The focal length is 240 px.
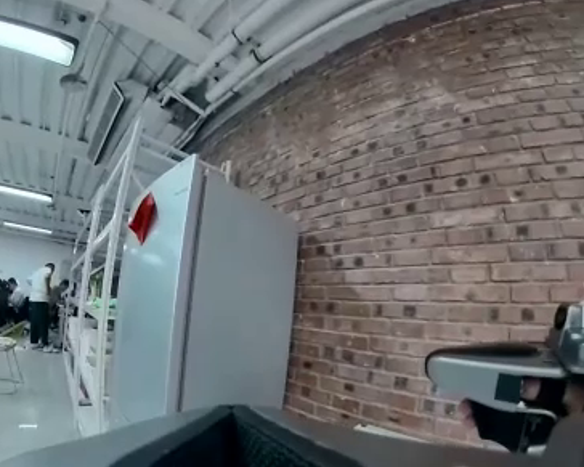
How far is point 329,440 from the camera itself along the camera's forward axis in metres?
0.064

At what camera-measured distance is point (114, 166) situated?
7.921 ft

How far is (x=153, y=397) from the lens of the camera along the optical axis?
470 millimetres

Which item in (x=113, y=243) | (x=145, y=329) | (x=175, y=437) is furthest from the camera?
(x=113, y=243)

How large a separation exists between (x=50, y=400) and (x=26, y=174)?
335.9 centimetres

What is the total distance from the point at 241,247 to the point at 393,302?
547mm

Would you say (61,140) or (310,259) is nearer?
(310,259)

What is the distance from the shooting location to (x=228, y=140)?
179.3 centimetres

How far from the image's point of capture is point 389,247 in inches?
34.94

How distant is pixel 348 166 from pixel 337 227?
277 millimetres

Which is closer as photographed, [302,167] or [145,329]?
[145,329]

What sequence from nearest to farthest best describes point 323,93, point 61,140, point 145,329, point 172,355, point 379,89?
1. point 172,355
2. point 145,329
3. point 379,89
4. point 323,93
5. point 61,140

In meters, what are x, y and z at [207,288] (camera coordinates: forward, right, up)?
(0.611, -0.224, -0.143)

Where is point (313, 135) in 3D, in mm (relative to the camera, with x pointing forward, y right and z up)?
(1270, 119, 500)

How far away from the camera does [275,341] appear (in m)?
0.826

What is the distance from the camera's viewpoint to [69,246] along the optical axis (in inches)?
132.79

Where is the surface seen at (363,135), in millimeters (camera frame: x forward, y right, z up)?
(1094, 319, 433)

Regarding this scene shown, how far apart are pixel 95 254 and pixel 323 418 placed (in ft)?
6.191

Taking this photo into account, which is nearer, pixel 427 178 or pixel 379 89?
pixel 427 178

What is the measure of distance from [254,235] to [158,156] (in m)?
0.786

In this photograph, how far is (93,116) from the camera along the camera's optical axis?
1971mm

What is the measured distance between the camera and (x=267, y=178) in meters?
1.393

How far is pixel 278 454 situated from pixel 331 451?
0.76 inches
